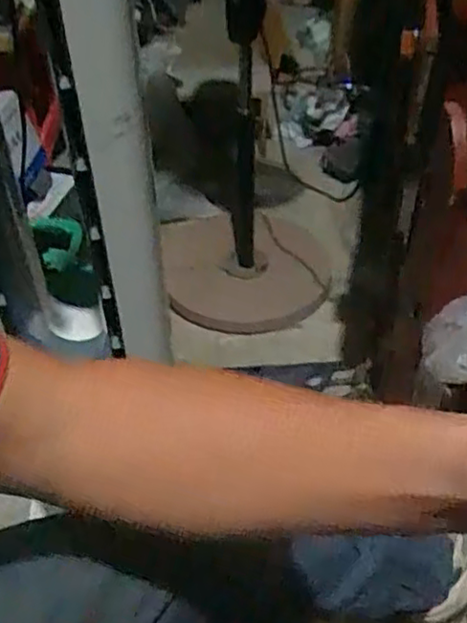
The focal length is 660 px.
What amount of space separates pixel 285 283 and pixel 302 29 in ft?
4.614

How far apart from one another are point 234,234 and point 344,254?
29.0 centimetres

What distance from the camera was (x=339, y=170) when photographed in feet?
5.948

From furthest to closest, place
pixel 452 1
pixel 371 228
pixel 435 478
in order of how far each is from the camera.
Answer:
pixel 371 228, pixel 452 1, pixel 435 478

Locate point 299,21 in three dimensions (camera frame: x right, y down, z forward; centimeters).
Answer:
(25.0, -109.6, 252.7)

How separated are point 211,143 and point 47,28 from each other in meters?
1.305

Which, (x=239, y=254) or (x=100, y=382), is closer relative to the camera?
(x=100, y=382)

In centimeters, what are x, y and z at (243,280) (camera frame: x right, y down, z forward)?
(2.4, -7.0, 152.0)

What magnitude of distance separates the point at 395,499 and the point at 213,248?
4.433 feet

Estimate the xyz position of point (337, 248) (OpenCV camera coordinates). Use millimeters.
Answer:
(250, -151, 1571)

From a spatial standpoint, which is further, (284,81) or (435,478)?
(284,81)

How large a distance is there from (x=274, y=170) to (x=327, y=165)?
0.211 m

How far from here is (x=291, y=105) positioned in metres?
2.075

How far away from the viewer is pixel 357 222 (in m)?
1.560

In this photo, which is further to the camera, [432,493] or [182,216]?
[182,216]

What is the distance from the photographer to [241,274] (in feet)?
5.029

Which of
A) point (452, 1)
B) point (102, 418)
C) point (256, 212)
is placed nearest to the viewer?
point (102, 418)

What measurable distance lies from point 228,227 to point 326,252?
10.44 inches

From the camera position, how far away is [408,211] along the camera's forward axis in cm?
153.5

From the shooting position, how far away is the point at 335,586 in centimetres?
56.1

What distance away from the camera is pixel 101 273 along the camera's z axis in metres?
0.624

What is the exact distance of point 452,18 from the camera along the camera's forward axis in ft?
2.440

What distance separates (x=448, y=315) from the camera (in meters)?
0.801
